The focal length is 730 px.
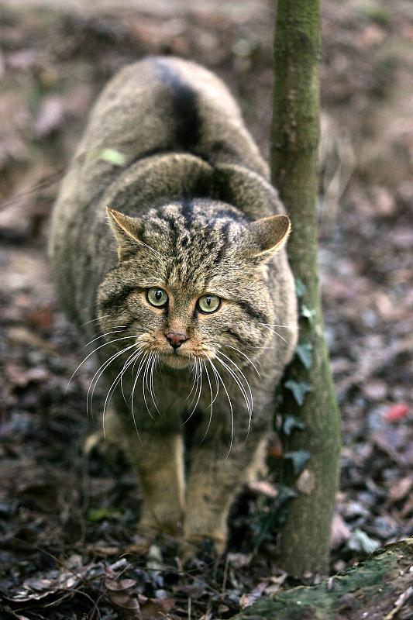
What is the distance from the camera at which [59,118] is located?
8.09 m

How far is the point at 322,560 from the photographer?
3994mm

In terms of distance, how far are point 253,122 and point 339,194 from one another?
130cm

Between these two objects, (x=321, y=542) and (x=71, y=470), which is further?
(x=71, y=470)

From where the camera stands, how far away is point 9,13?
28.7ft

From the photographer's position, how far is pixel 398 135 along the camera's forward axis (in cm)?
833

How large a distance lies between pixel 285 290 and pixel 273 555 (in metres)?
1.53

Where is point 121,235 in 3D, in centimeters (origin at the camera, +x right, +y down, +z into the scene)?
(-42, -37, 356)

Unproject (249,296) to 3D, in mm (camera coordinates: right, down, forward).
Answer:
(209, -65, 3518)

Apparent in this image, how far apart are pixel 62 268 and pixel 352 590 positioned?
11.2ft

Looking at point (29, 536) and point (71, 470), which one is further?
point (71, 470)

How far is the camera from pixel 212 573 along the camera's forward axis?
392 cm

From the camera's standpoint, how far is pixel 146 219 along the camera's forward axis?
3.63m

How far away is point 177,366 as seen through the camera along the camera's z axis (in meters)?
3.49

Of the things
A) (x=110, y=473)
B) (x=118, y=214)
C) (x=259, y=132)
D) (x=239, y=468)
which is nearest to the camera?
(x=118, y=214)

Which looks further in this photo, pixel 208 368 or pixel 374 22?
pixel 374 22

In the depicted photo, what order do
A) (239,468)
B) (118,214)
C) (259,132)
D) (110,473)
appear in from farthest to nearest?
(259,132), (110,473), (239,468), (118,214)

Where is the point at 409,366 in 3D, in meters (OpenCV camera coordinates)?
(1.68, 0.46, 6.02)

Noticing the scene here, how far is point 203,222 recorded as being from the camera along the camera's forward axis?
11.6 feet

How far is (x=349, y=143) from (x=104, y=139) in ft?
13.4

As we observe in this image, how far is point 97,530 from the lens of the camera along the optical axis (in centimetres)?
427

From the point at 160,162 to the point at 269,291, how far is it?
3.70 feet

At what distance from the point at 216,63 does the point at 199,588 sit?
6680 mm
